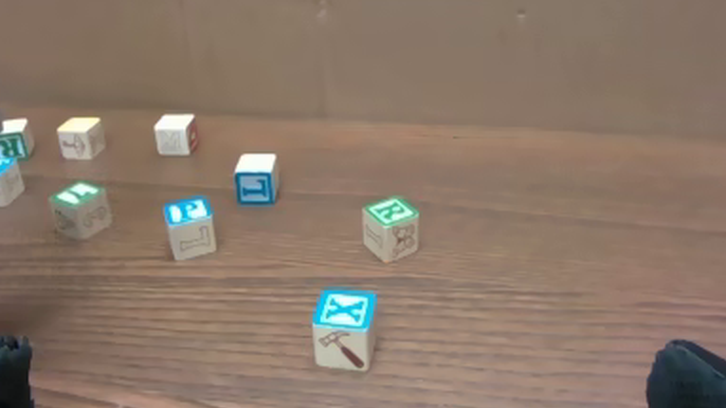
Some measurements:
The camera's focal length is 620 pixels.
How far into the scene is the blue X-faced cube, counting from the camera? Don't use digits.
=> Three hundred twenty-two millimetres
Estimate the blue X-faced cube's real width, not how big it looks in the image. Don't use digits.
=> Thirty millimetres
